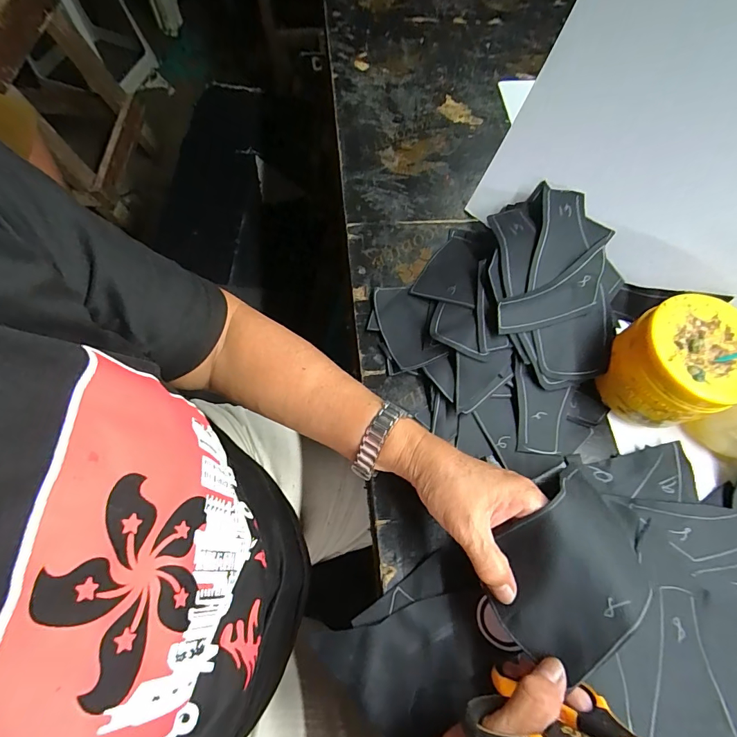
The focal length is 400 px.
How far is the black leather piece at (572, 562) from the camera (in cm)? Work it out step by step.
Opposite edges: (503, 525), (615, 651)
Physical size: about 11.2 cm
Size in the image = sqrt((615 - 503)^2 + (651 - 525)^2) = 169 px
Depth = focal length * physical size / size in the image = 400 * 11.2 / 169 = 26.5 cm
